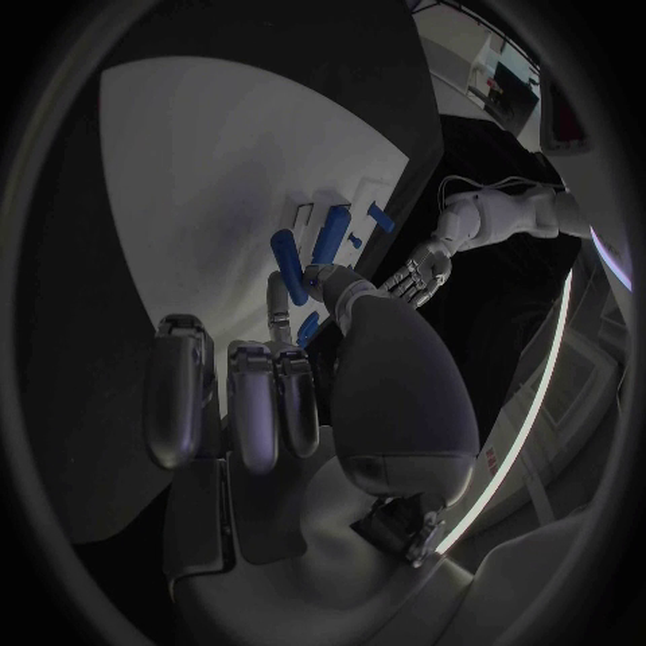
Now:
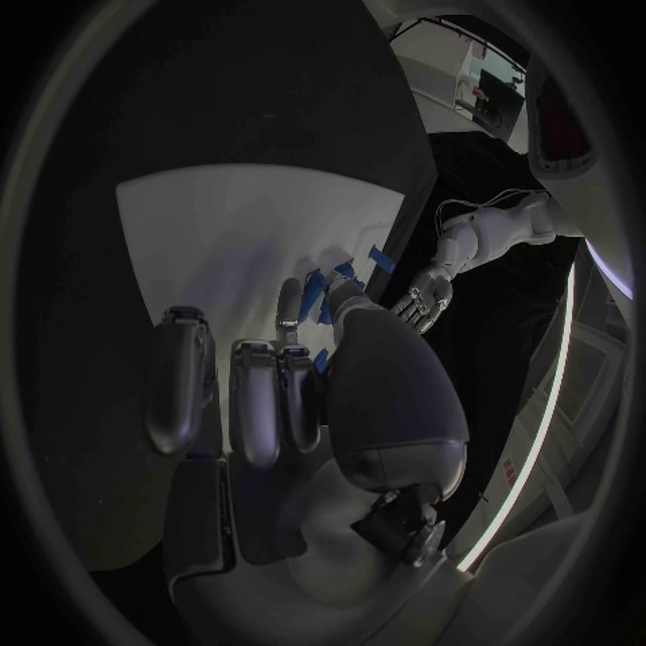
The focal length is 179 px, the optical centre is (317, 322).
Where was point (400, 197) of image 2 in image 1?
[404, 158]
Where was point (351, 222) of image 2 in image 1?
[352, 167]
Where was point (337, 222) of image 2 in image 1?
[337, 161]
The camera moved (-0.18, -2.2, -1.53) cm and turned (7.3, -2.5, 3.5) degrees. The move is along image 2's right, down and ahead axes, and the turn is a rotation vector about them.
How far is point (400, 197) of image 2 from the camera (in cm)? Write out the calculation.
Same point in image 1: (404, 158)
Lens distortion: too large to triangulate
Estimated depth ≈ 29.0 cm
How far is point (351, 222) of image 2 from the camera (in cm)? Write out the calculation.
Same point in image 1: (352, 167)
Lens distortion: too large to triangulate
Estimated depth ≈ 19.7 cm
